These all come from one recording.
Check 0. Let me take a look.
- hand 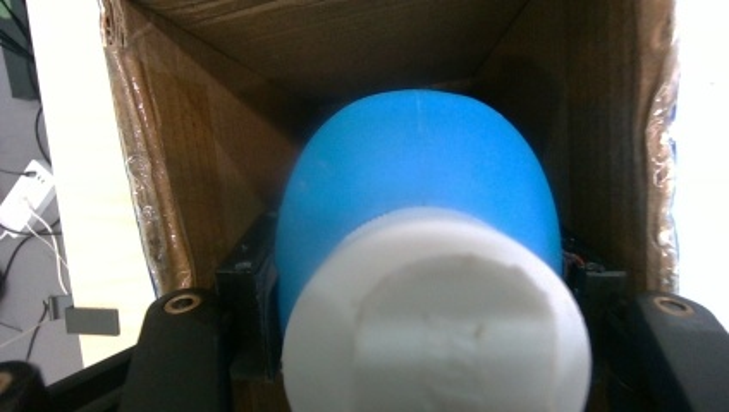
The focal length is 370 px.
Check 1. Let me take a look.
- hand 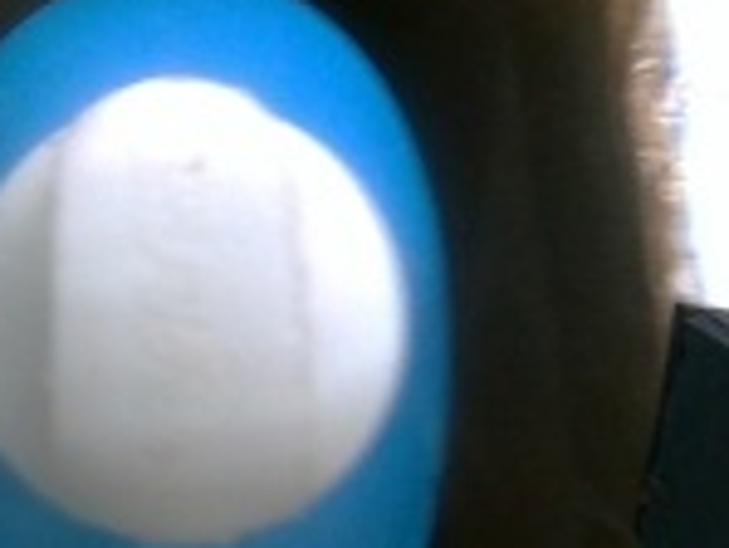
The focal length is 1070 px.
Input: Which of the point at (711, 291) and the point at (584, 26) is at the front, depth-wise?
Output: point at (584, 26)
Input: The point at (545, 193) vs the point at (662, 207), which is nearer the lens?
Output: point at (662, 207)
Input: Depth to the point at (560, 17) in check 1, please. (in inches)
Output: 5.0
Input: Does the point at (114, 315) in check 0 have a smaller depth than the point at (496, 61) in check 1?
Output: no
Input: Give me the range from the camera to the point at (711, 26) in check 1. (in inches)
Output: 11.2
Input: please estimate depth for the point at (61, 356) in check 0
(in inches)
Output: 42.8
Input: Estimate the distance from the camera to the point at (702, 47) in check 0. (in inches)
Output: 8.0
